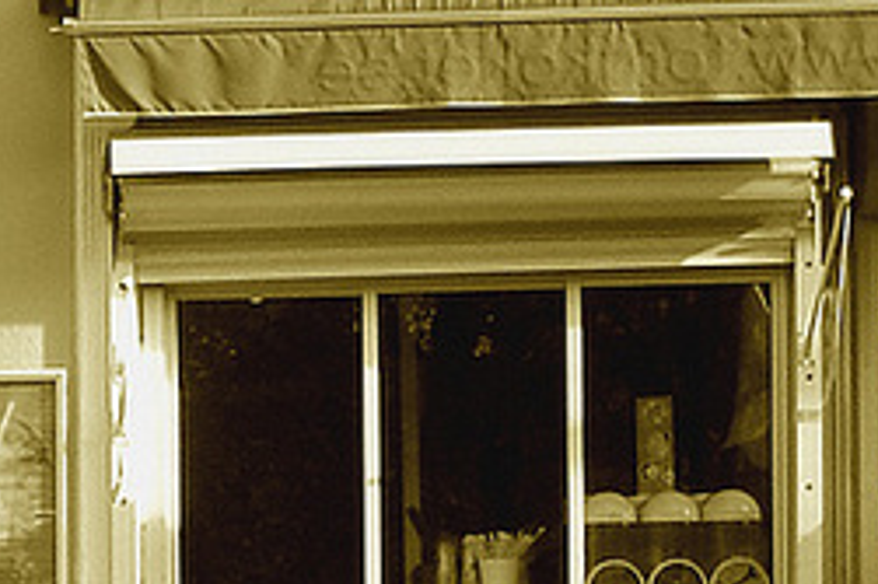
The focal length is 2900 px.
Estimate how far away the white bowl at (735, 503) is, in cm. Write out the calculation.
Edge pixels: (702, 508), (761, 509)
Physical size ≈ 20.6 cm
Size in the image = √((761 - 702)² + (509 - 508)²) = 59 px
Depth = focal length · physical size / size in the image = 2900 · 20.6 / 59 = 1012.5 cm
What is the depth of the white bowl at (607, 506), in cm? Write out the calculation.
Edge pixels: (584, 508), (636, 508)
Physical size ≈ 18.0 cm
Size in the image = 636 - 584 = 52 px
Depth = focal length · physical size / size in the image = 2900 · 18.0 / 52 = 1003.8 cm
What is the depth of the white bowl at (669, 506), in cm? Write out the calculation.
Edge pixels: (638, 509), (699, 508)
Physical size ≈ 21.3 cm
Size in the image = √((699 - 638)² + (509 - 508)²) = 61 px
Depth = focal length · physical size / size in the image = 2900 · 21.3 / 61 = 1012.6 cm
